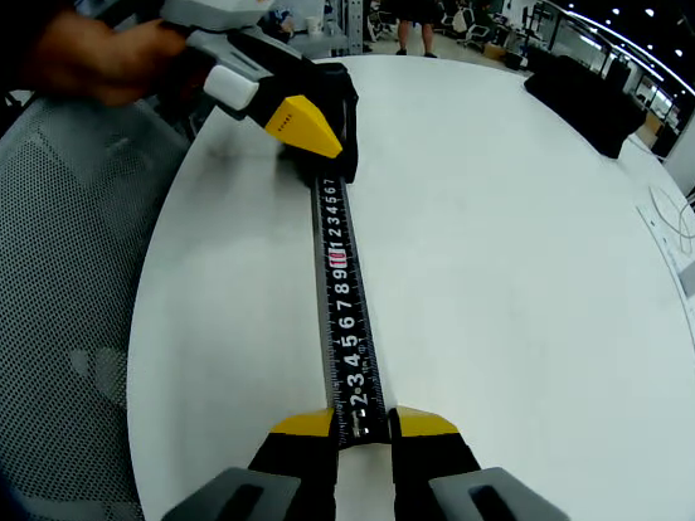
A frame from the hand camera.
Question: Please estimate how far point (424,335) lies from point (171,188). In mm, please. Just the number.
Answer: 268

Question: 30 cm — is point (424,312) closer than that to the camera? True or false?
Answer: true

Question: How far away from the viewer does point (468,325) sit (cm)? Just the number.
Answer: 14.0

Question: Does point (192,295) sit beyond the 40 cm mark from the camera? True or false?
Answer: false

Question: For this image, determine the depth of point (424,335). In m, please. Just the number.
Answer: 0.139

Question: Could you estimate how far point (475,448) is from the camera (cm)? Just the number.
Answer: 10.2

